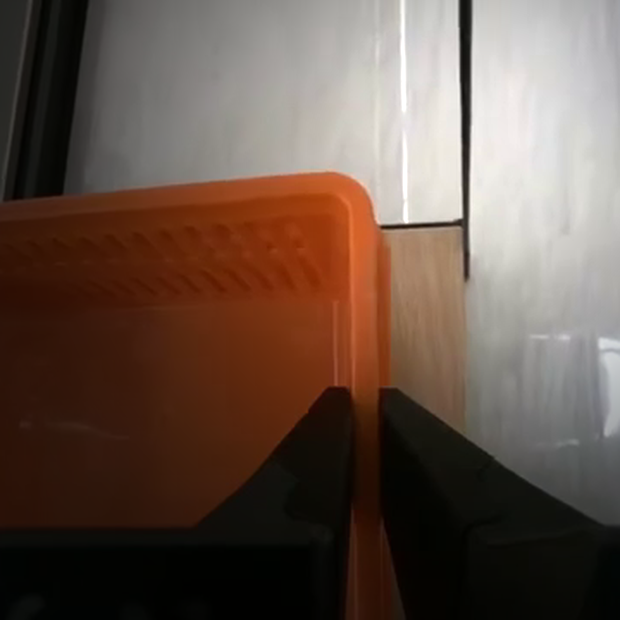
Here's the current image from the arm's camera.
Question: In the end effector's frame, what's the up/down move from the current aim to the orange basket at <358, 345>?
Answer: 1.6 centimeters up

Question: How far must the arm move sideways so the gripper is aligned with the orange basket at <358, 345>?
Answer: 0.2 centimeters to the left

